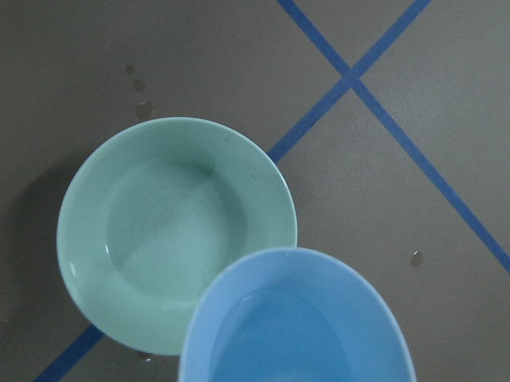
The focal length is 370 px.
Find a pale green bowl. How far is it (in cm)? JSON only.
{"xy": [179, 196], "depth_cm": 22.5}
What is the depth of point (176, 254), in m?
0.222
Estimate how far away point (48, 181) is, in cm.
21.1
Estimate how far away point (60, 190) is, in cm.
21.2
